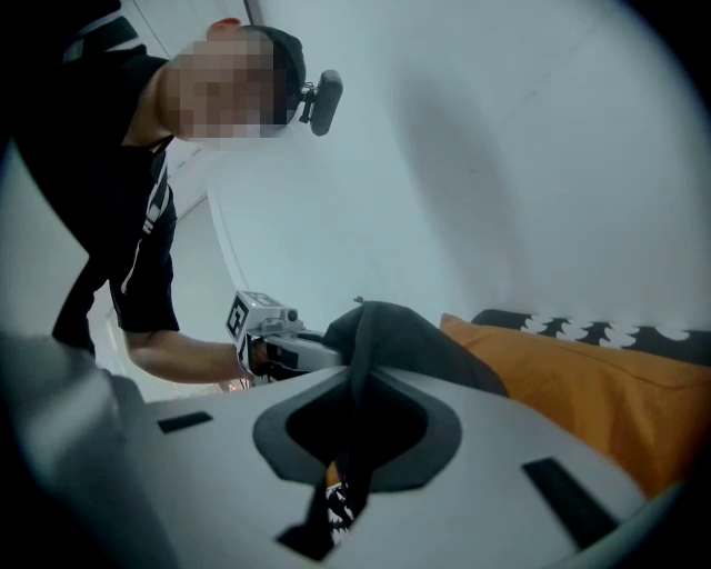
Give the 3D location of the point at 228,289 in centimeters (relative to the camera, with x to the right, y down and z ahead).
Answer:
(-115.1, 6.3, 127.2)

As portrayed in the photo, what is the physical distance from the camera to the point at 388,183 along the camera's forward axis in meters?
0.506

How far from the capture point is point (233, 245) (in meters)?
1.159

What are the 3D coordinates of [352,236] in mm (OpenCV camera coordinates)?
(-39, -330, 1172)

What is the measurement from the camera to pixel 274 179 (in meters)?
1.212

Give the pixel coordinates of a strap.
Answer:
[357,411]

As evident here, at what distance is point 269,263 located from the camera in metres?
1.174

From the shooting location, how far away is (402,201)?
1.585 feet

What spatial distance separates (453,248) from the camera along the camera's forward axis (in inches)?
15.05

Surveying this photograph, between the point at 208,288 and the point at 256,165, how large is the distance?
4.010ft

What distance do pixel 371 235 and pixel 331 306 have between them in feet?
1.984

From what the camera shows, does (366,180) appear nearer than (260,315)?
No

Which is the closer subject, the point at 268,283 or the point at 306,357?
the point at 306,357

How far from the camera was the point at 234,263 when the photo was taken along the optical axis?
115.0 cm

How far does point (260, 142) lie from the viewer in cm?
122.1

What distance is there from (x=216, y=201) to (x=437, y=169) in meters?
1.757

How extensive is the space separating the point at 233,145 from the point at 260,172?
50.5cm

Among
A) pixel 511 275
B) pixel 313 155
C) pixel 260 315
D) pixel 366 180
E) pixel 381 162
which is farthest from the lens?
pixel 313 155
